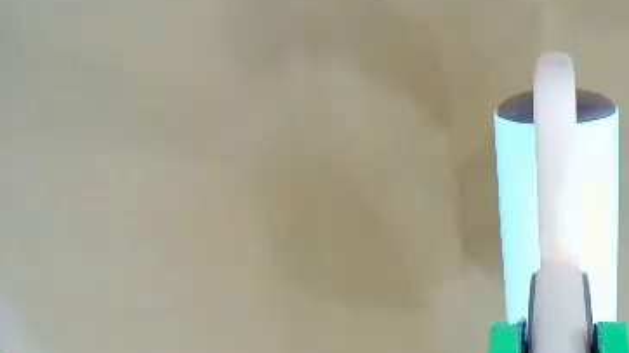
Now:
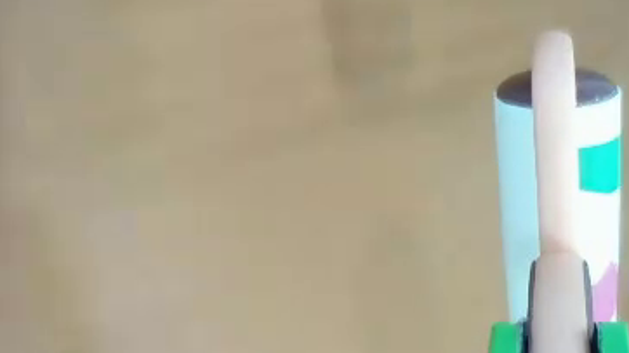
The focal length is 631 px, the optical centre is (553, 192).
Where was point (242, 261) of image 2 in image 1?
out of view
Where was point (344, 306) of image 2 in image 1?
out of view
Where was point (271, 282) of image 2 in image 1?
out of view
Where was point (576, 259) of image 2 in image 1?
moved
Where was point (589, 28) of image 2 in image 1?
out of view
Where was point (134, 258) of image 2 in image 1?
[628, 232]
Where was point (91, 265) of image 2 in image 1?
hidden
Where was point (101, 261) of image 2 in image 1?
hidden
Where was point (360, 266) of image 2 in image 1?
out of view
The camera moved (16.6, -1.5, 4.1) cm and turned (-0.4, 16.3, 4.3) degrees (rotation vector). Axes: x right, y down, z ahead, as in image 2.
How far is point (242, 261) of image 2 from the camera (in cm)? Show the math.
In image 1: out of view, so can't triangulate
Depth by eye ≈ 31.9 cm
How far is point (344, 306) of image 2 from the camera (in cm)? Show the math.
In image 1: out of view, so can't triangulate
Depth by eye ≈ 37.0 cm
